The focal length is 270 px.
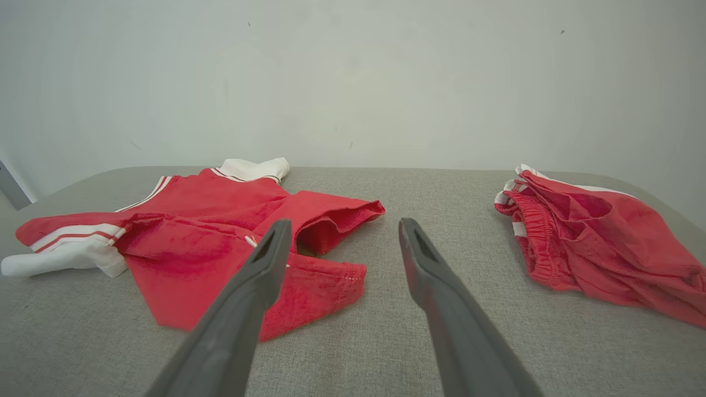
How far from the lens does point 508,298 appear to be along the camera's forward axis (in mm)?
215

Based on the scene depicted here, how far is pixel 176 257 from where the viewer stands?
0.248 meters

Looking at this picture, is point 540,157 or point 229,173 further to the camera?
point 540,157

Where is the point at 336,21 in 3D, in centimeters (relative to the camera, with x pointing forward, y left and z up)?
(48.3, 2.7, 31.4)

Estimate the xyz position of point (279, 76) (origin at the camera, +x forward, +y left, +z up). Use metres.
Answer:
(0.545, 0.145, 0.241)

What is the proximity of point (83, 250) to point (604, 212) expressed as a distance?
434 mm

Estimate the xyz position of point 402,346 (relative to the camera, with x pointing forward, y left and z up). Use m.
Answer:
(0.190, -0.036, -0.106)

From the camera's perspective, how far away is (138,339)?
207 mm

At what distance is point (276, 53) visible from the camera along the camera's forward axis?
0.525 metres

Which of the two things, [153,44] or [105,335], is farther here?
[153,44]

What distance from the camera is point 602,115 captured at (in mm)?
492

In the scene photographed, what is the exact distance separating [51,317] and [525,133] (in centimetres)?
72.1

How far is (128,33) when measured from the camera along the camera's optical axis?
545mm

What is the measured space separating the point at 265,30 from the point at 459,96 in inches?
15.28

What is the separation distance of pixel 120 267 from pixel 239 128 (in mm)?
420

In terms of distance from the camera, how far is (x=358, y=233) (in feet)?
0.948

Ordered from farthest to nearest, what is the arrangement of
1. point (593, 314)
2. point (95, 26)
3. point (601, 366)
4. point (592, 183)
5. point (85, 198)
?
point (95, 26) → point (85, 198) → point (592, 183) → point (593, 314) → point (601, 366)

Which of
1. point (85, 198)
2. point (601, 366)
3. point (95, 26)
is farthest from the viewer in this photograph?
point (95, 26)

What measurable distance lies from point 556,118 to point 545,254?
42.2 centimetres

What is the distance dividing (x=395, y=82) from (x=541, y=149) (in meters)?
0.323

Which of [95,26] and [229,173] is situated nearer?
[229,173]

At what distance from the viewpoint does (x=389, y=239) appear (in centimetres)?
27.9

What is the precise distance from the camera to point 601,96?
477 mm
